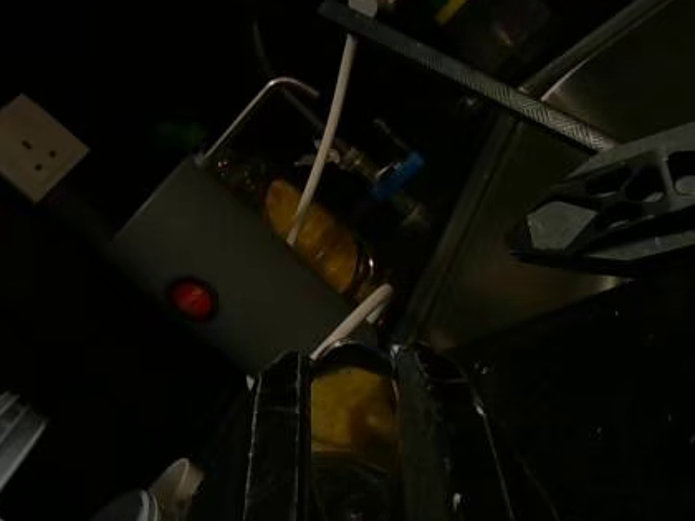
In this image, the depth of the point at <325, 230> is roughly 72cm.
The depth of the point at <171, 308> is 56cm.
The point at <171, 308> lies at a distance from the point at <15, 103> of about 25cm.
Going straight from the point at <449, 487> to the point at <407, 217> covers 71cm.
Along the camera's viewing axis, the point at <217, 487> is 7cm out.
